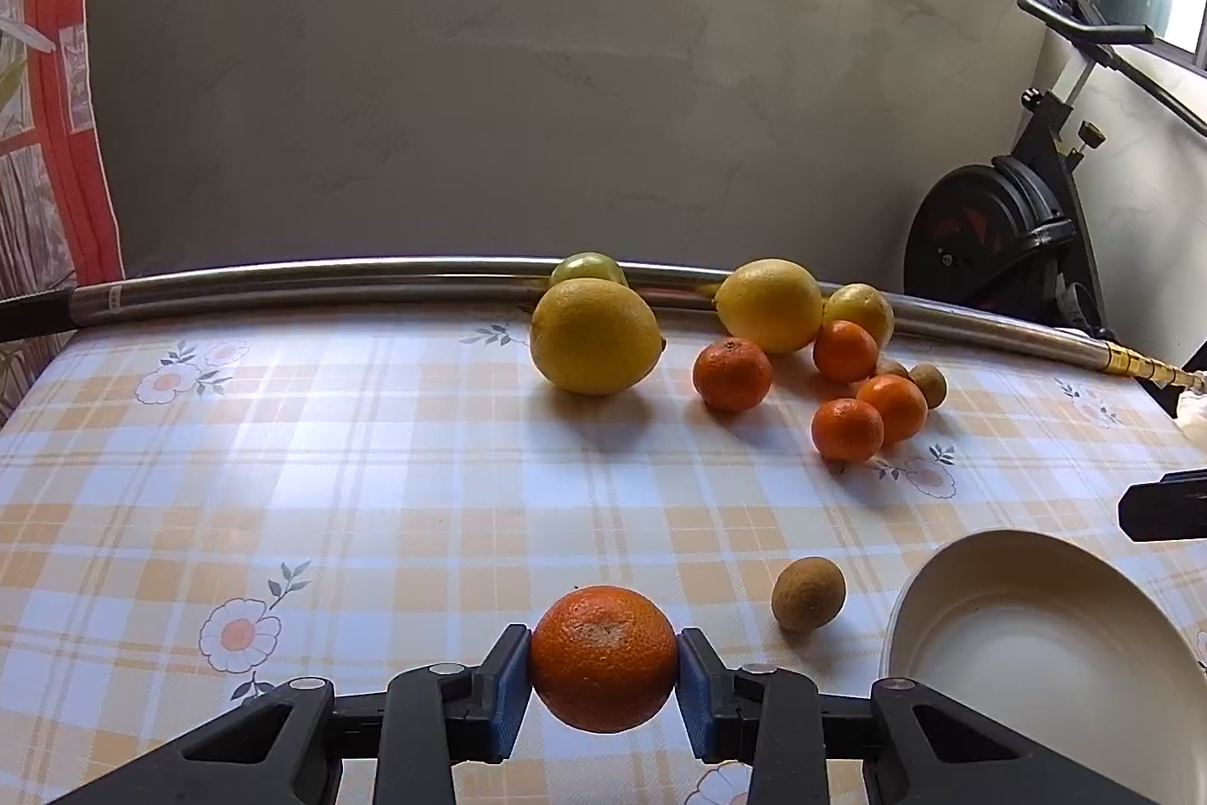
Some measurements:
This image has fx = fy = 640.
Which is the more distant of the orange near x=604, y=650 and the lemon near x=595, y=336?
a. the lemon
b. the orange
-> a.
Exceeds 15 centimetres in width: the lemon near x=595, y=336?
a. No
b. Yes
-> a.
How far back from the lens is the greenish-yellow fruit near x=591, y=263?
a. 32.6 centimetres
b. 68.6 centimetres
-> a.
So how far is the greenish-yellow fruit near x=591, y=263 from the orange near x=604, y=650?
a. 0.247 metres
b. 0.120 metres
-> a.
